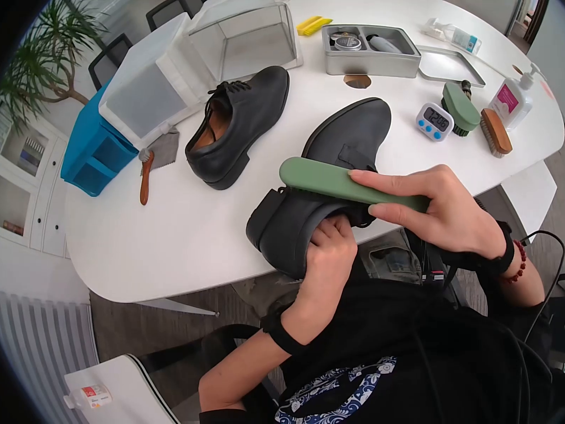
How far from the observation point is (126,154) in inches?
18.08

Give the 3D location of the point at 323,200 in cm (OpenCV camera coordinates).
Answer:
(4.6, -1.3, 24.2)

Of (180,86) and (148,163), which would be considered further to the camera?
(148,163)

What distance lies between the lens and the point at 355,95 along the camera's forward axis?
0.380 m

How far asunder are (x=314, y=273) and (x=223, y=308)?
1.013 metres

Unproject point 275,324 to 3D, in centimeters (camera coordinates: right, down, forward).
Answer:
(-1.1, 13.6, 24.0)

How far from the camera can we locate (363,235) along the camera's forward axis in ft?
0.984

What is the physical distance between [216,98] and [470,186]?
0.466 metres

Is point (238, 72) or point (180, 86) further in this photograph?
point (238, 72)

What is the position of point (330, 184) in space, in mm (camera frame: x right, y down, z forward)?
(47, -27, 210)

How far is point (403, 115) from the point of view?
34.2 centimetres

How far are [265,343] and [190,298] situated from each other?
3.379ft

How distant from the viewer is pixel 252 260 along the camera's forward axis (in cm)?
33.3

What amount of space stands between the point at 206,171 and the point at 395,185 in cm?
27.4

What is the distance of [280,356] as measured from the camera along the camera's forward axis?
235 millimetres

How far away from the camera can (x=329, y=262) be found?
0.234m

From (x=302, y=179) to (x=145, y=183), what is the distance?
16.04 inches

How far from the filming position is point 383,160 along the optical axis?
1.068 ft

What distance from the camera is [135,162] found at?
1.551 feet

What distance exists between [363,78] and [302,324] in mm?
491
